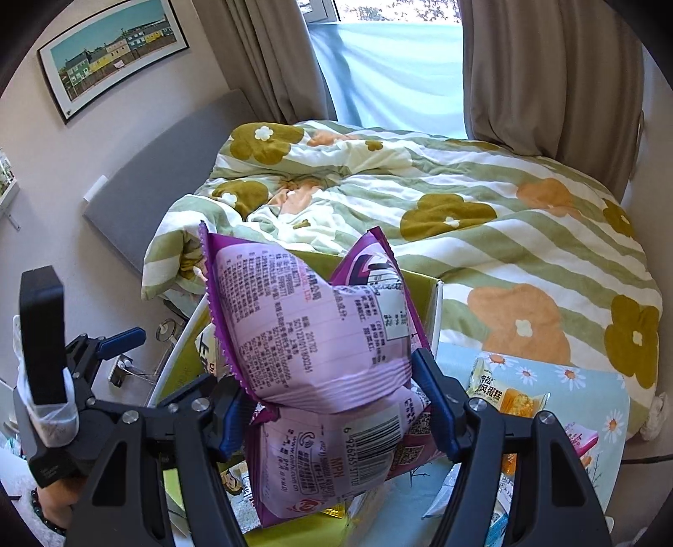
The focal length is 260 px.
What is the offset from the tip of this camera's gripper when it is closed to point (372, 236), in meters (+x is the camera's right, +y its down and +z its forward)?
(0.017, -0.063, 0.004)

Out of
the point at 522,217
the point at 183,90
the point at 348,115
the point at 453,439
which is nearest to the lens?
the point at 453,439

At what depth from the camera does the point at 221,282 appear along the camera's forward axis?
3.29 inches

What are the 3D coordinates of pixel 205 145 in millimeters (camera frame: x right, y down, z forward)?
(-648, -693, 1011)

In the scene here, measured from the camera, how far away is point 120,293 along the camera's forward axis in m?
0.886

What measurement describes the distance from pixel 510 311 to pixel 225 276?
58.0 cm

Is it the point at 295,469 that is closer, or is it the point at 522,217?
the point at 295,469

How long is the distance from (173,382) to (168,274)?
20.42 inches

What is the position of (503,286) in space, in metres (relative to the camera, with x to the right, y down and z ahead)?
(0.393, 0.000, 0.520)

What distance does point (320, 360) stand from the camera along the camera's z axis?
0.204ft

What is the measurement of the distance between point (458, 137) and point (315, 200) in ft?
2.847

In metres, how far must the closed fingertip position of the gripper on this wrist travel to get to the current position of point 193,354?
0.230

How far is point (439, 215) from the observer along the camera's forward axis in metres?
0.679

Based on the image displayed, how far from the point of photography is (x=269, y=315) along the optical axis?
7.1 cm

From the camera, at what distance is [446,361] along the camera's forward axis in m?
0.309

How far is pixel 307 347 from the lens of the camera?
0.064 meters

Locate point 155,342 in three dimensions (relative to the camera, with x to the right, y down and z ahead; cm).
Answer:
(-95.2, 29.0, 108.2)

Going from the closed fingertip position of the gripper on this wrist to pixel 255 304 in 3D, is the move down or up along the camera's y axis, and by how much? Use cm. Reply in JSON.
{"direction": "up", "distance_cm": 3.1}

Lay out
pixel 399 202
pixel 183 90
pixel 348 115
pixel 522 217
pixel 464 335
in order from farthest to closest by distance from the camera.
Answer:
pixel 348 115
pixel 183 90
pixel 399 202
pixel 522 217
pixel 464 335

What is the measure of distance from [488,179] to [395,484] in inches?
34.70

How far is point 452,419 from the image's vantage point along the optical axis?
6.2cm

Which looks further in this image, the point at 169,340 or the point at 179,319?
the point at 179,319

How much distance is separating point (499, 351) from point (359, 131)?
1110 millimetres

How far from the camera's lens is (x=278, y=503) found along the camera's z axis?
64 mm

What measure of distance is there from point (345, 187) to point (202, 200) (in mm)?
485

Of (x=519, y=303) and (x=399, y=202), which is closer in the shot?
(x=519, y=303)

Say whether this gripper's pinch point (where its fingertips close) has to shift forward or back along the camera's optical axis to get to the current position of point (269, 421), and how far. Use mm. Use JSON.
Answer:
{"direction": "back", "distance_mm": 59}
